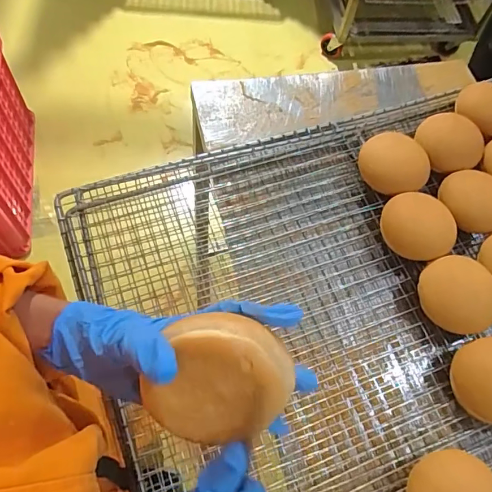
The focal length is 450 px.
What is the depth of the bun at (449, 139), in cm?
66.3
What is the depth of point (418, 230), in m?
0.58
